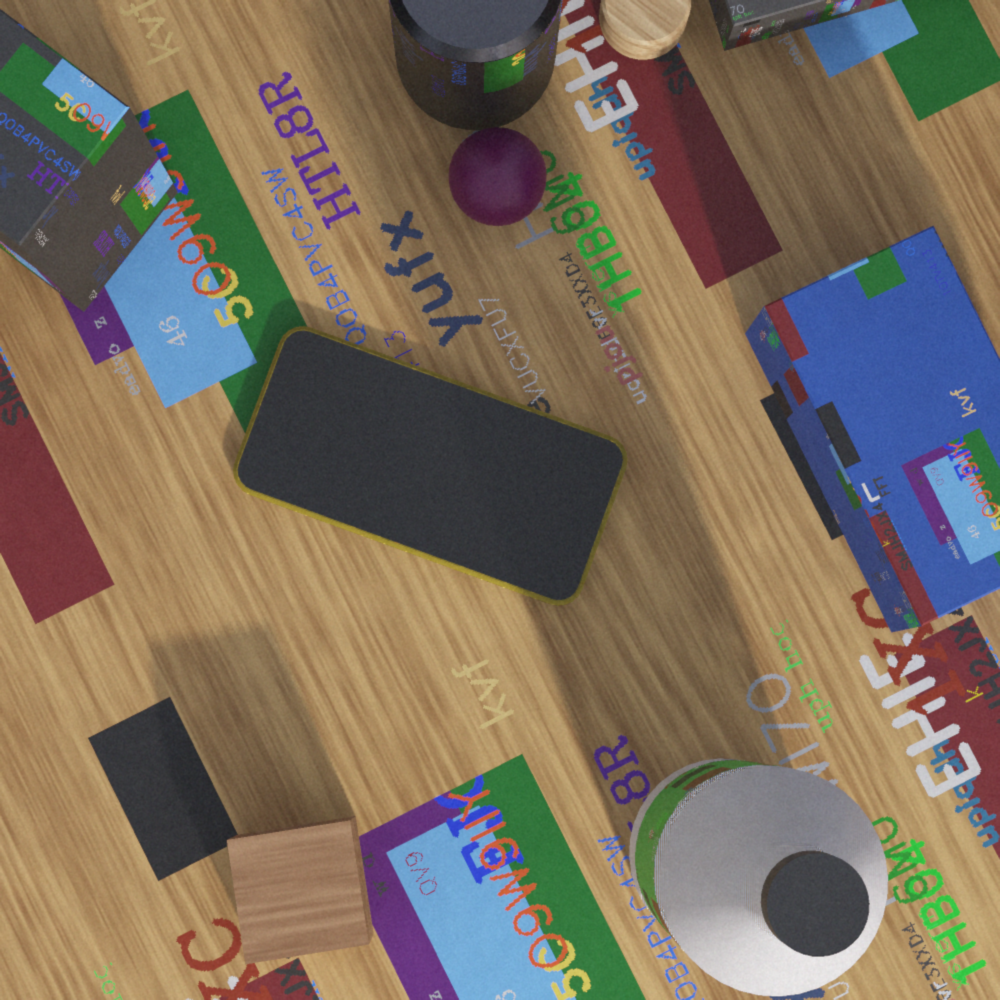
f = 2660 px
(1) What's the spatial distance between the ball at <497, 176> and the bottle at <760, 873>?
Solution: Roughly 354 millimeters in a straight line.
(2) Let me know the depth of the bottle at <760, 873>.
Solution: Roughly 810 millimeters.
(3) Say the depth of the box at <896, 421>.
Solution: Estimated at 1013 millimeters.
